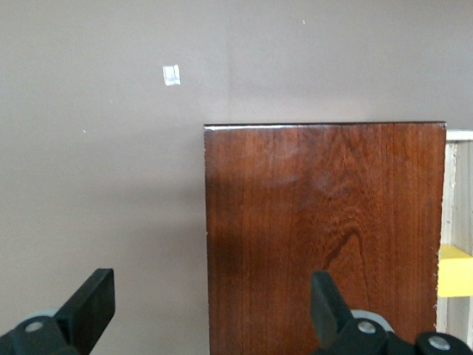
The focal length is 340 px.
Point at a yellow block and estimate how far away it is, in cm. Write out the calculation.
Position in the image: (457, 264)
Opposite edges: (456, 296), (458, 249)
Size in the image = √((458 - 456)² + (296 - 249)²) = 47 px
Real size ≈ 5.8 cm
Depth = focal length · real size / size in the image = 340 · 5.8 / 47 = 42.0 cm
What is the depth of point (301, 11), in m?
0.534
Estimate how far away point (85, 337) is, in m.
0.124
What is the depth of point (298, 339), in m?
0.364
